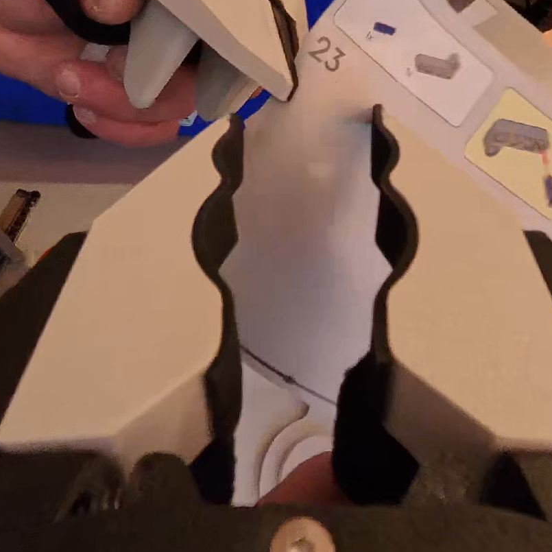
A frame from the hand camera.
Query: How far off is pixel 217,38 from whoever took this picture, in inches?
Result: 5.5 inches or so.
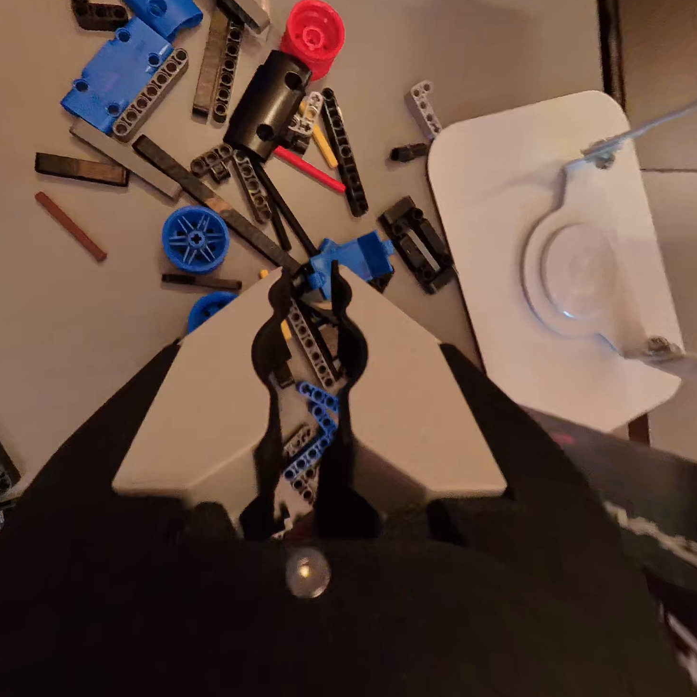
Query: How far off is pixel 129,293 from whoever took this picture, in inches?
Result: 6.9 inches or so.
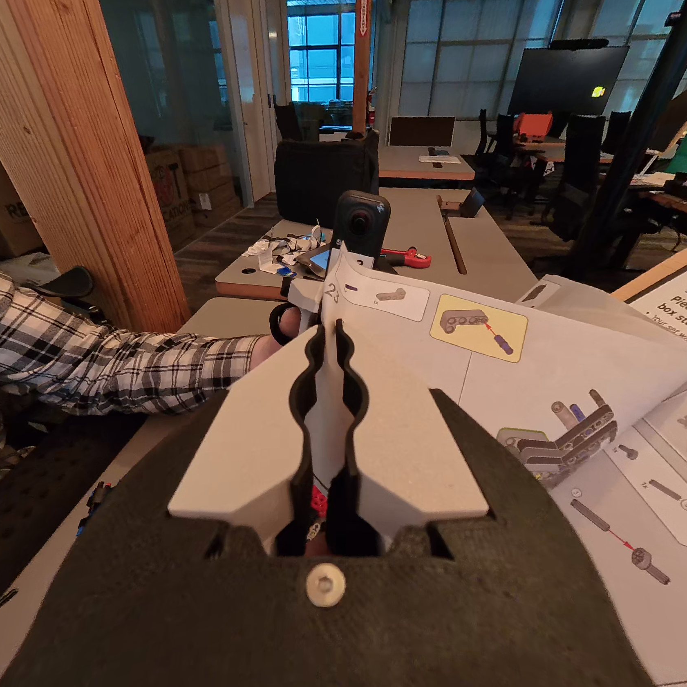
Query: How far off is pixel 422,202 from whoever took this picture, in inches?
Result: 56.0 inches or so.
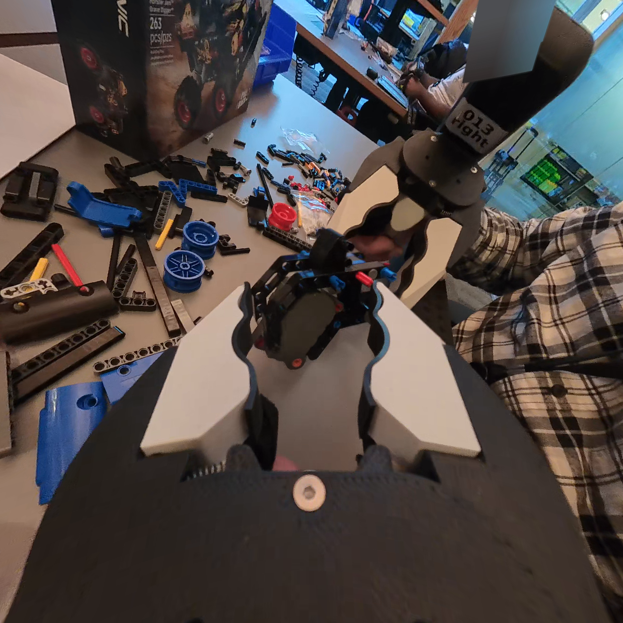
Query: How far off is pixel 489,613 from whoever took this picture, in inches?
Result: 1.4 inches or so.
